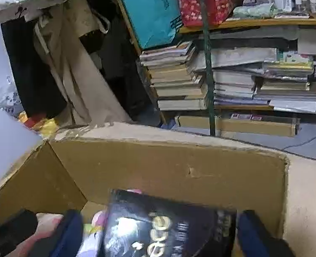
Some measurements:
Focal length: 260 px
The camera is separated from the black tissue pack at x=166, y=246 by 96 mm.
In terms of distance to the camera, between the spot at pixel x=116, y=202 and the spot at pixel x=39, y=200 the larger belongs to the spot at pixel x=39, y=200.
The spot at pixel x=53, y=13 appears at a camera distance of 865 mm.
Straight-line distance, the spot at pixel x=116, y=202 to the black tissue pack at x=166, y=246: 29 mm.
